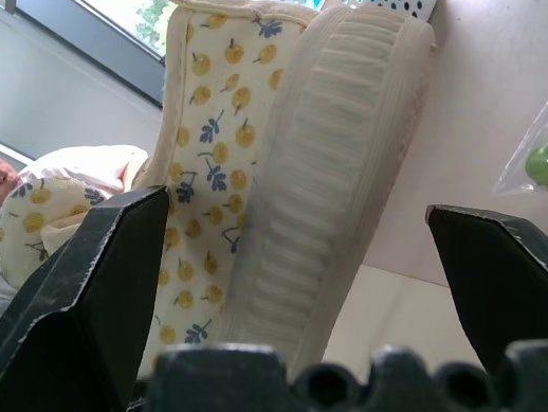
1. Camera-to-ribbed sole @ 347,149 range? Write skip for anything that's not in the picture.
9.3 cm.
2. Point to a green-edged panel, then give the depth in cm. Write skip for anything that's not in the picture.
skip
